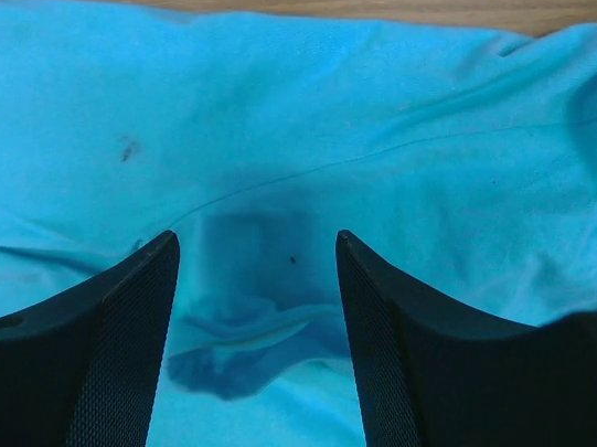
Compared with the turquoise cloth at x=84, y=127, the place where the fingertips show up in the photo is lower.
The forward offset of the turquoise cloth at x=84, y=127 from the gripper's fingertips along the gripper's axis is 5.3 cm.
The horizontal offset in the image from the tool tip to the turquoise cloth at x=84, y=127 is 7.2 cm to the left.
